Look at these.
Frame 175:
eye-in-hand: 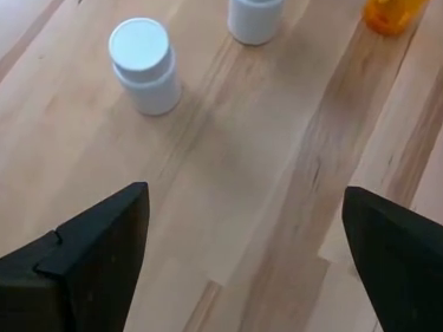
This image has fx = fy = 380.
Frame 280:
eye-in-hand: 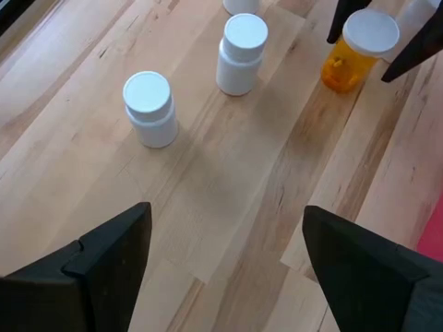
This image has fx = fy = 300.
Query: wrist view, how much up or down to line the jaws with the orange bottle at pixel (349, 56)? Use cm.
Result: 5.9 cm up
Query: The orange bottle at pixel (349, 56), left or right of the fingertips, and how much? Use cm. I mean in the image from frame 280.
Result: 11.6 cm to the right
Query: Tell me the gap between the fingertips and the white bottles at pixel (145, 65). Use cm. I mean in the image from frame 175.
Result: 13.5 cm
